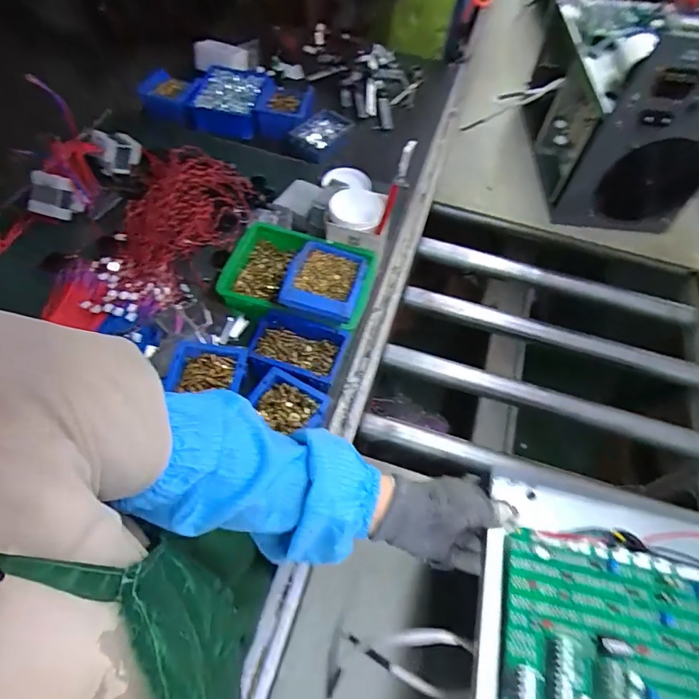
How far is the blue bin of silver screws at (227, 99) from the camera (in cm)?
112.9
